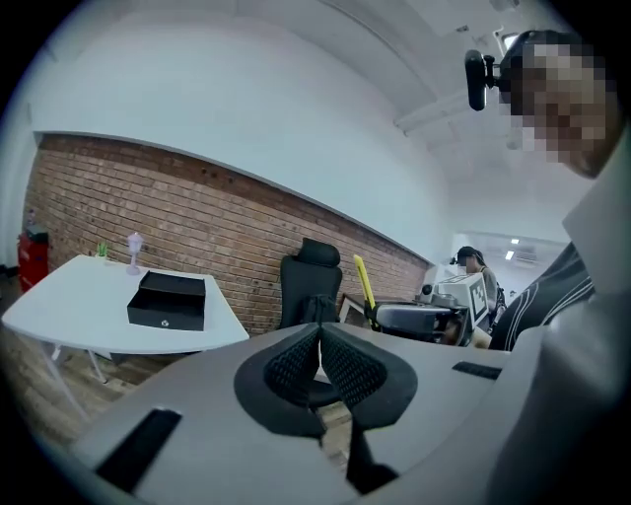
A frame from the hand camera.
Input: From the camera, how far is the surface at (436, 172)?
Output: 1.83 m
Input: From the camera, how far is the surface at (398, 133)?
Output: 1.32 m
Input: From the camera, how far is the surface at (371, 140)?
Output: 1.15 m
Input: From the camera, how far is the surface at (249, 282)?
Output: 0.99 m
